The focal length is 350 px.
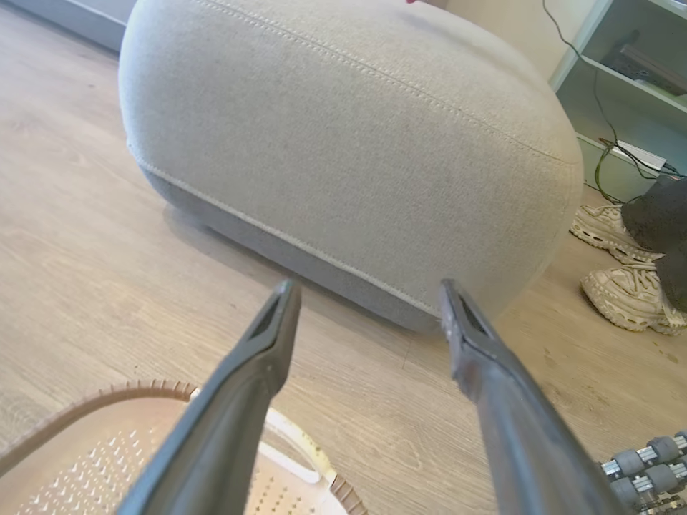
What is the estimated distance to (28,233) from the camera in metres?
0.494

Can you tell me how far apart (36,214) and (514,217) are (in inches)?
24.90

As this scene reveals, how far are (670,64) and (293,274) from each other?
5.105ft

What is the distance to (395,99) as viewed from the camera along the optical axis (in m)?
0.328

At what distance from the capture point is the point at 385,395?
1.513ft

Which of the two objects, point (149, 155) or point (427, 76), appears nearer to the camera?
point (427, 76)

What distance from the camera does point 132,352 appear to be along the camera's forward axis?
420 mm

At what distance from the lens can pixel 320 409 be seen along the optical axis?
1.400 feet

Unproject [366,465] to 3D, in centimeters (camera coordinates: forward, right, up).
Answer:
(39.5, 2.5, -23.3)

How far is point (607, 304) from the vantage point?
0.690 m

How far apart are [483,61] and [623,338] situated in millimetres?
676

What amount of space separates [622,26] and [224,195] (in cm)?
152.9

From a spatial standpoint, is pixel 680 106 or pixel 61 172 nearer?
pixel 61 172

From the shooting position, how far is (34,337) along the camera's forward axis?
404 mm

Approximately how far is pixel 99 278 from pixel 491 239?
0.489m

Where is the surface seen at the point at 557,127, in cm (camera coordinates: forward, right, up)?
(32.3, 21.2, 13.0)

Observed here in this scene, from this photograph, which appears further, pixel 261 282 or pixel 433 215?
pixel 261 282

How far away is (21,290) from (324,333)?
36.7 centimetres

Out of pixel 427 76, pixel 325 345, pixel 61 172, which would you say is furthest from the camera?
pixel 61 172

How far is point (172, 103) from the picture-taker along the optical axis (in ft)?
1.339

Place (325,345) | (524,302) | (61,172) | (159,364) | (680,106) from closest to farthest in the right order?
1. (159,364)
2. (325,345)
3. (61,172)
4. (524,302)
5. (680,106)

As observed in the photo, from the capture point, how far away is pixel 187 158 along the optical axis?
443 mm

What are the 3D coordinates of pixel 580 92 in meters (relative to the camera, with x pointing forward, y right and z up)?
(1.243, 0.920, 0.646)
